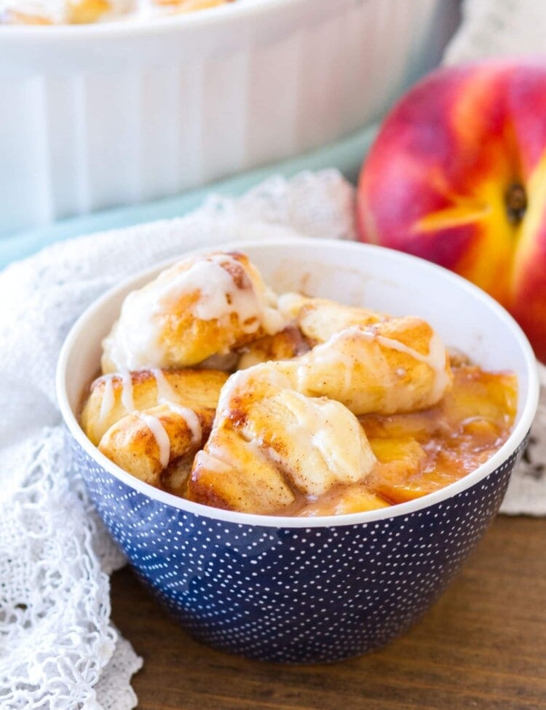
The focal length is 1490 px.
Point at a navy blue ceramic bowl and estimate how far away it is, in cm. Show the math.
Pixel: (309, 555)
Endpoints: (181, 621), (487, 297)
Apparent span = √((487 − 181)² + (621 − 297)²) = 446 px
Real span ≈ 10.7 cm
Depth = focal length × real span / apparent span = 1490 × 10.7 / 446 = 35.7 cm
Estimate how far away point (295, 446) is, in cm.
34.7
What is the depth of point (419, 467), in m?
0.36
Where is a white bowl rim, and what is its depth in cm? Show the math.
Pixel: (303, 521)
Endpoints: (60, 400), (536, 408)
Apparent span = √((536 − 60)² + (408 − 400)²) = 476 px
Real span ≈ 11.3 cm
Depth = focal length × real span / apparent span = 1490 × 11.3 / 476 = 35.4 cm
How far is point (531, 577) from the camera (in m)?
0.41
